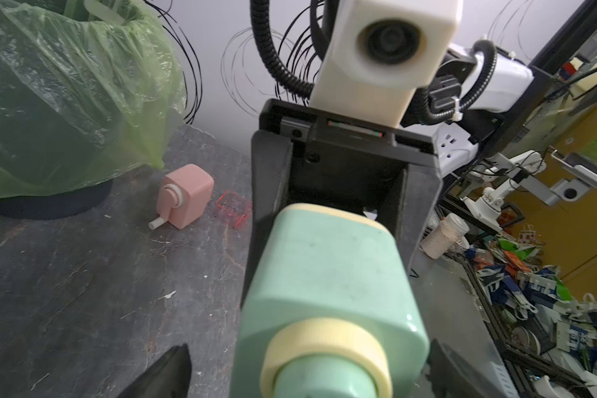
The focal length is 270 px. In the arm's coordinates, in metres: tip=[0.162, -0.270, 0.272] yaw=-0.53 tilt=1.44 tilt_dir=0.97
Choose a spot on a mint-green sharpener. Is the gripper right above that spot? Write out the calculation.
Mint-green sharpener: at (329, 272)
Going straight down, the gripper lands at: (307, 356)
Error right in the picture ≈ -0.009 m (measured in the arm's xy plane; from this camera angle, the point appears right of the landing spot)
Error up in the picture ≈ 0.009 m
Picture right, in the arm's axes = (cos(yaw), sin(yaw)) = (cos(-0.53), sin(-0.53)) = (0.863, -0.506)
Picture up, in the arm's axes = (-sin(yaw), cos(yaw)) = (0.506, 0.863)
Move = error right × picture right + error up × picture up = -0.009 × (0.863, -0.506) + 0.009 × (0.506, 0.863) = (-0.003, 0.012) m
Target = tip + move = (0.162, -0.270) + (-0.003, 0.012) = (0.159, -0.258) m
Distance to move = √((-0.003)² + 0.012²) = 0.012 m
Lined up (within 0.02 m)? 0.012 < 0.02, so yes
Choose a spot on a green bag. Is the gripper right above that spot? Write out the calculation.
Green bag: at (53, 90)
Going straight down, the gripper lands at: (307, 356)
Error right in the picture ≈ -0.207 m
Error up in the picture ≈ 0.189 m
Picture right, in the arm's axes = (cos(yaw), sin(yaw)) = (cos(-0.53), sin(-0.53)) = (0.863, -0.506)
Picture up, in the arm's axes = (-sin(yaw), cos(yaw)) = (0.506, 0.863)
Move = error right × picture right + error up × picture up = -0.207 × (0.863, -0.506) + 0.189 × (0.506, 0.863) = (-0.083, 0.268) m
Target = tip + move = (0.162, -0.270) + (-0.083, 0.268) = (0.079, -0.002) m
Distance to move = √((-0.083)² + 0.268²) = 0.281 m
Lined up (within 0.02 m)? 0.281 ≥ 0.02, so no
